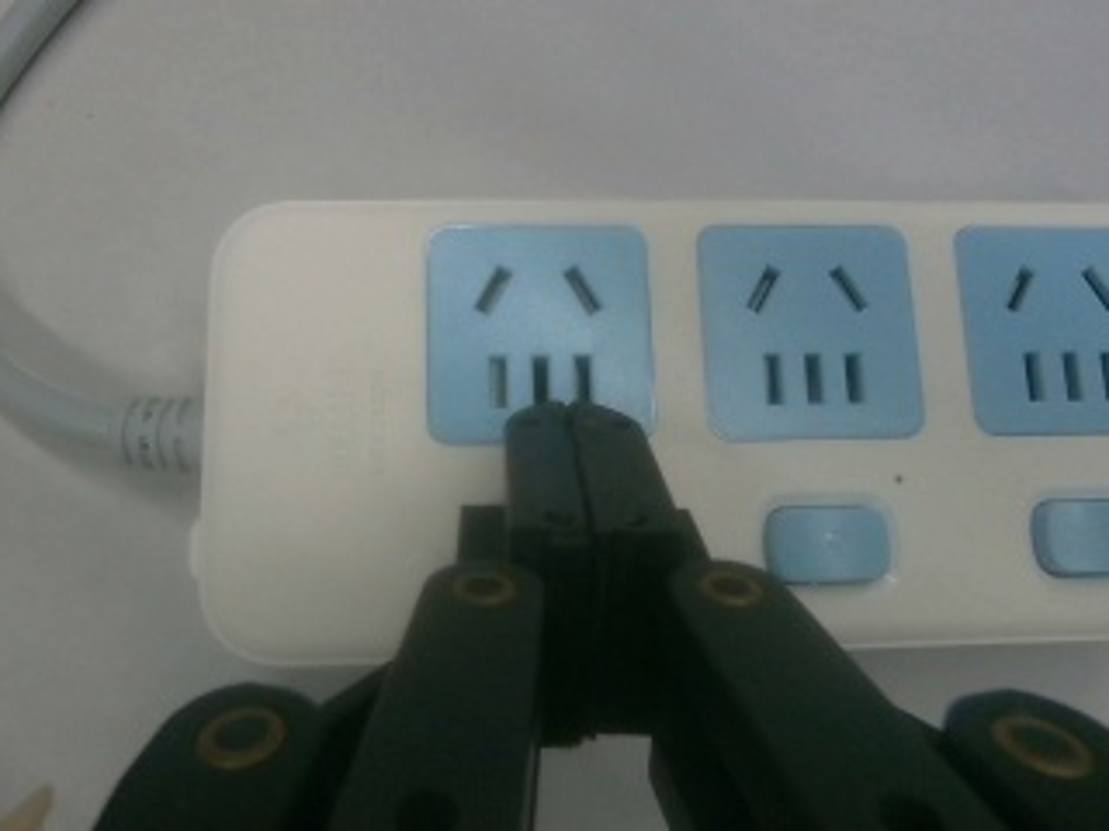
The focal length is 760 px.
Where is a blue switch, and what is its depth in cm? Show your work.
Position in the image: (1093, 534)
Endpoints: (1096, 500), (1096, 576)
Apparent span = 576 - 500 = 76 px
Actual span ~ 1.1 cm
Distance = focal length * actual span / apparent span = 760 * 1.1 / 76 = 11.0 cm
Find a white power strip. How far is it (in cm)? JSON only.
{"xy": [992, 493], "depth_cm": 11.2}
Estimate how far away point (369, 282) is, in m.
0.113
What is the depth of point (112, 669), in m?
0.130
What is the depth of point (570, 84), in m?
0.151
